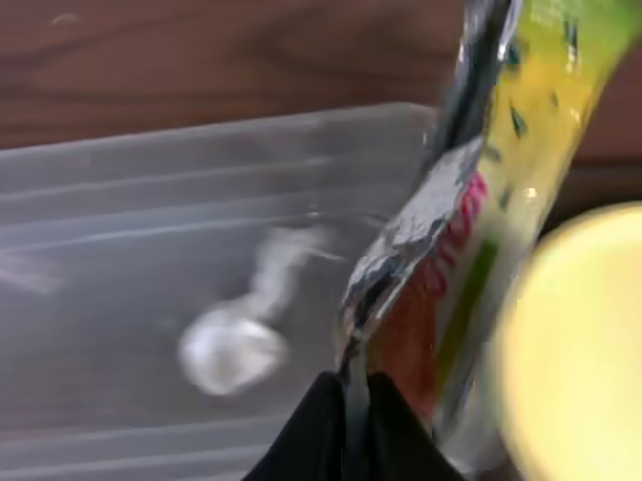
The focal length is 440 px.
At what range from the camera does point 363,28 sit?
306 mm

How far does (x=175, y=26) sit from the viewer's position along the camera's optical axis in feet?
1.072

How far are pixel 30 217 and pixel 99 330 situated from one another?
9.5 centimetres

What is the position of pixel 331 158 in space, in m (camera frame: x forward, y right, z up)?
(0.282, 0.007, 0.053)

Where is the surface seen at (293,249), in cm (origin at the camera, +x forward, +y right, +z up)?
(26.7, -1.6, -0.5)

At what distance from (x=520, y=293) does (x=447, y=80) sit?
151mm

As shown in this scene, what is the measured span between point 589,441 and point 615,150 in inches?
6.84

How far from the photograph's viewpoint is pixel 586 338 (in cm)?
22.9

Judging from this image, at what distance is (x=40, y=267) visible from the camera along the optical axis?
286 mm

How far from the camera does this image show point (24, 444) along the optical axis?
258 mm

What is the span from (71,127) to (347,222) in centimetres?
20.8

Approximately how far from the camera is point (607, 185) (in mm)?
251

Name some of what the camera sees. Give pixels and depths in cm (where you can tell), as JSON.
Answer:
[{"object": "white crumpled scrap", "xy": [229, 353], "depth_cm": 25.1}, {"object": "yellow plate", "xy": [641, 349], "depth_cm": 22.5}, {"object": "clear tub", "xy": [94, 227]}, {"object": "green-yellow-orange snack wrapper", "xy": [507, 175]}]

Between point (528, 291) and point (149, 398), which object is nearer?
point (528, 291)

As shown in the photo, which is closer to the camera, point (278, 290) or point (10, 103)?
point (278, 290)

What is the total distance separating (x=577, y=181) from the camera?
25.5 cm

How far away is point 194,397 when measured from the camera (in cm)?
25.2

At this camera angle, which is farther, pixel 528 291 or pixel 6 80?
pixel 6 80
